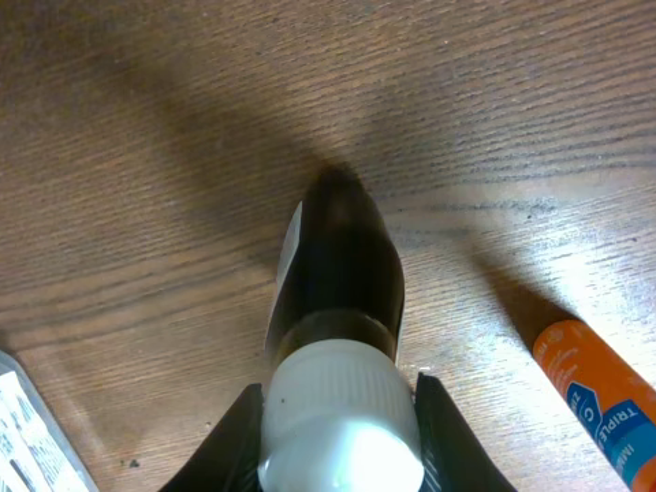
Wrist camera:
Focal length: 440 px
Depth to the point at (469, 157), please. Use m. Number only.
=> 0.168
Would you say the point at (615, 267) lies more than 0.3 meters from where the camera is? Return a boolean.
=> false
How far away does the point at (43, 156) sit from the point where this was shot, in m? Number only.
=> 0.164
Between the point at (245, 144) and the point at (450, 299), how much farther out is the latter, in m? Number only.
=> 0.026
Quick one: depth of the point at (168, 144), in m? Number only.
=> 0.163
The point at (241, 263): less than 0.4 meters from camera? Return a boolean.
=> true
